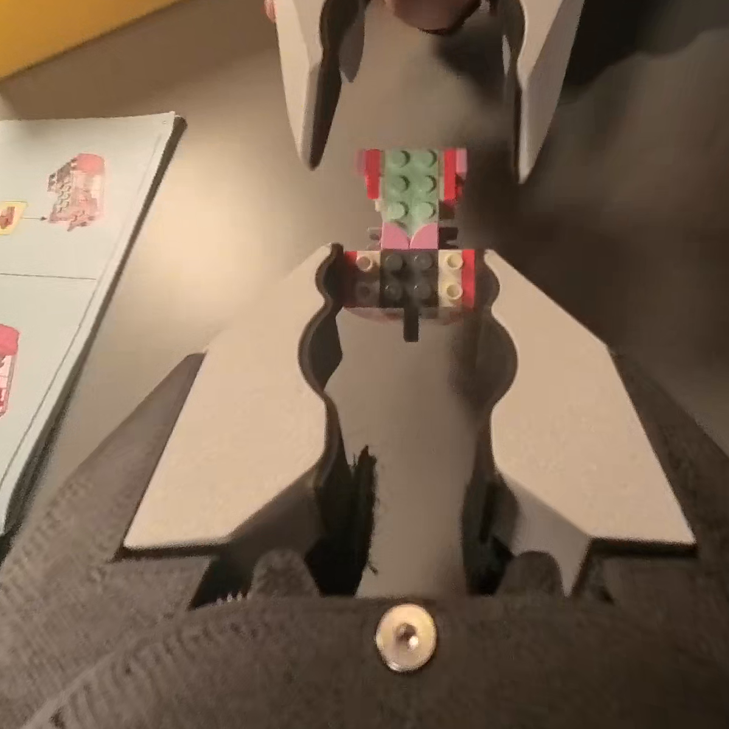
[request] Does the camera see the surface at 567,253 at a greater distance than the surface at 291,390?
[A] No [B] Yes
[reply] B
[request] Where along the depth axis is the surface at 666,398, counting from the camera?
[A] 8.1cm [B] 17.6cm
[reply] A
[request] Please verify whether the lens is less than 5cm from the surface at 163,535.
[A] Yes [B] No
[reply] B
